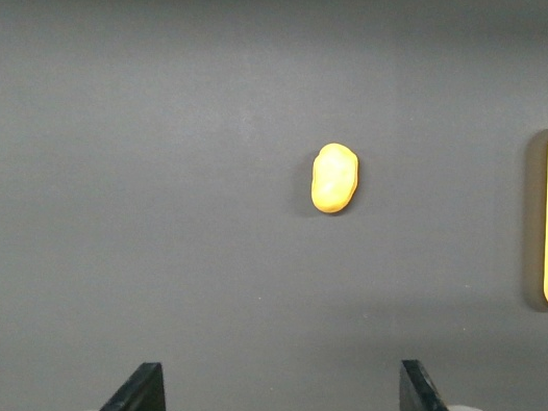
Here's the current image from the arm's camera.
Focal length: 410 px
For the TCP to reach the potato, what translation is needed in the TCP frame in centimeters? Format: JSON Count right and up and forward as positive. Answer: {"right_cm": 4.6, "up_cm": 10.5, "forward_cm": 38.0}
